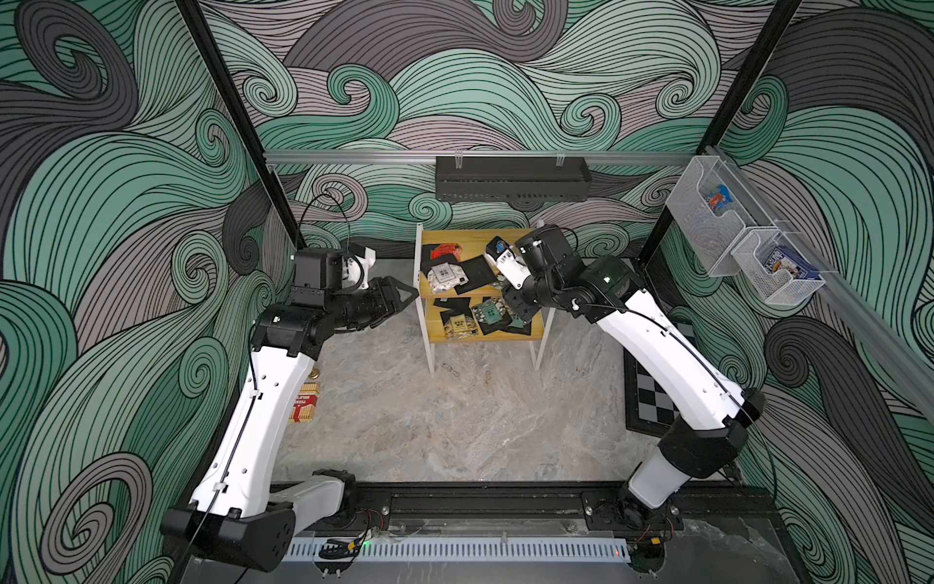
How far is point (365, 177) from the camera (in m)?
1.043
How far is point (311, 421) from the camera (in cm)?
87.4
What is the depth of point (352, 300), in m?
0.566
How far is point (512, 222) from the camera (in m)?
1.181
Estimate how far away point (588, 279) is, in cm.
45.2
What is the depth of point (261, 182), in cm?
101.2
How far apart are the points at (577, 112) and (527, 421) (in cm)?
79.2
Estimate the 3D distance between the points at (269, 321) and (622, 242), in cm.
114.7
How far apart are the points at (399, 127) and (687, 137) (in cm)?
77.1
